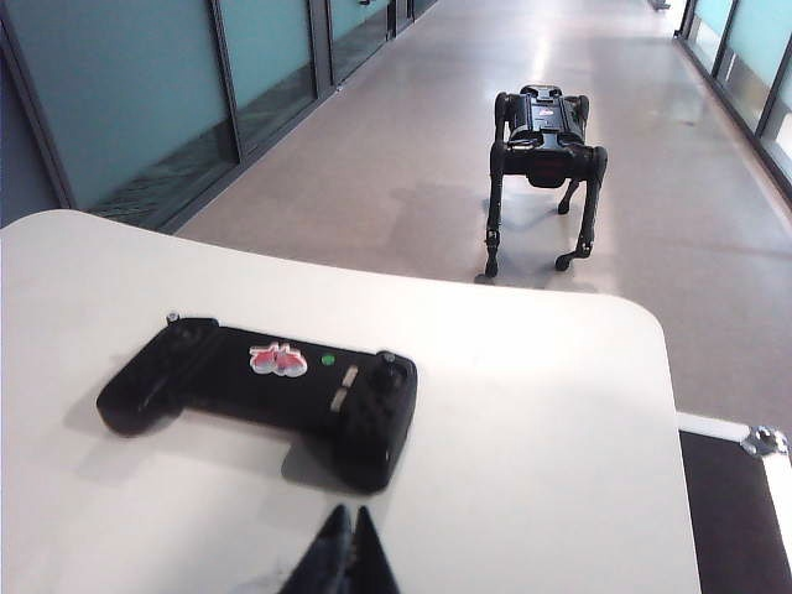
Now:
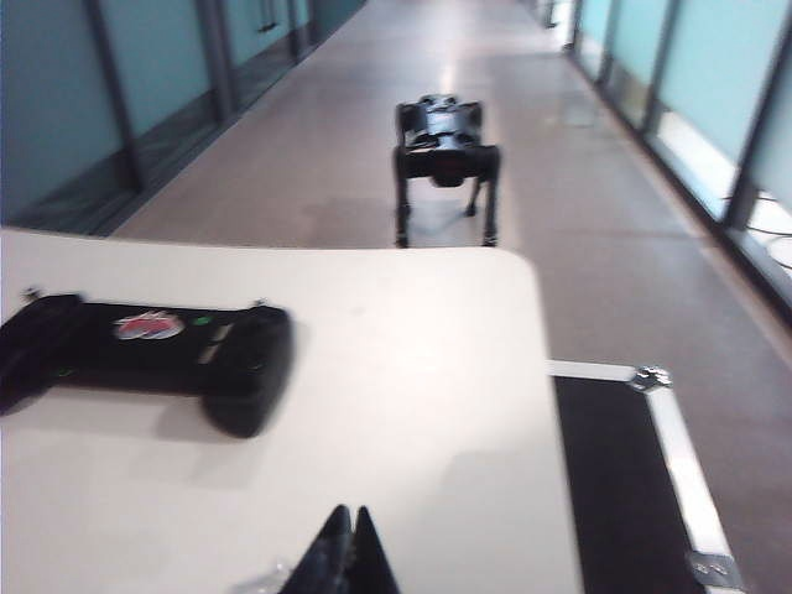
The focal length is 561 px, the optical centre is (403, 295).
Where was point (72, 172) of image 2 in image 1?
[177, 141]
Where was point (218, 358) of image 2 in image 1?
[347, 406]
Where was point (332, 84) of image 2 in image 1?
[427, 60]
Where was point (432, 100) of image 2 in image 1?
[535, 91]
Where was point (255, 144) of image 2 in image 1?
[347, 119]
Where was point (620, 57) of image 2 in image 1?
[740, 50]
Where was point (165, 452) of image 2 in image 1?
[293, 498]
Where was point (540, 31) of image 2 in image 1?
[649, 13]
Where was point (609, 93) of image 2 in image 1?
[723, 89]
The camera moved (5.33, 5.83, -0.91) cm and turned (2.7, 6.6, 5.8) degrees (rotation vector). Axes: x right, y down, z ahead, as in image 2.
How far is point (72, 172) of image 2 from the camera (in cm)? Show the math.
Match in image 1: (177, 141)
Lens distortion: small
Without the rotation = (177, 141) rotated by (-2.7, -6.6, -5.8) degrees = (87, 189)
Shift in y = 189 - 172 = 17 px
Pixels from centre = 189 - 295 = -106 px
Depth = (focal length · move down - pixels from centre · move ahead) / shift = (561 · 5.83 - (-106) · (-0.91)) / 17 = (3270.63 - 96.46) / 17 = 3174.17 / 17 = 186.7 cm
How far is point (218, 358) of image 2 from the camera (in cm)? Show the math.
Match in image 1: (347, 406)
Lens distortion: small
Without the rotation = (347, 406) rotated by (-2.7, -6.6, -5.8) degrees = (293, 445)
Shift in y = 445 - 358 = 87 px
Pixels from centre = 445 - 295 = 150 px
Depth = (focal length · move down - pixels from centre · move ahead) / shift = (561 · 5.83 - 150 · (-0.91)) / 87 = (3270.63 - (-136.5)) / 87 = 3407.13 / 87 = 39.2 cm
